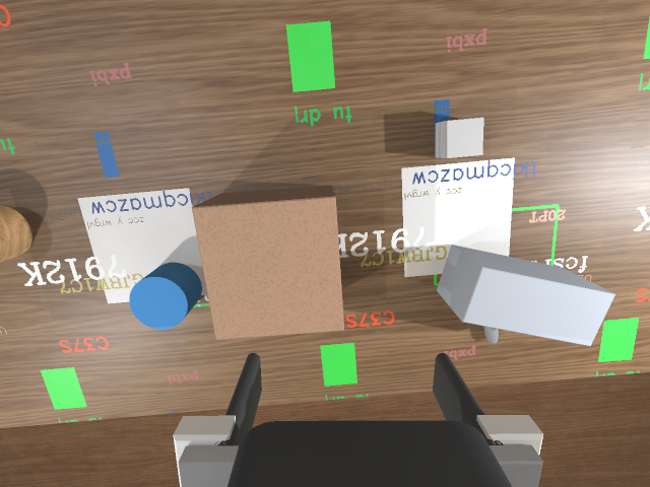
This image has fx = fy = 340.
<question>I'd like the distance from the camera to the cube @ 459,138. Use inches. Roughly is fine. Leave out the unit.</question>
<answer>10</answer>
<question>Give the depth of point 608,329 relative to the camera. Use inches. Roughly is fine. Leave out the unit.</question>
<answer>13</answer>
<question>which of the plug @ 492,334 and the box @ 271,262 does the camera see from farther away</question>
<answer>plug</answer>
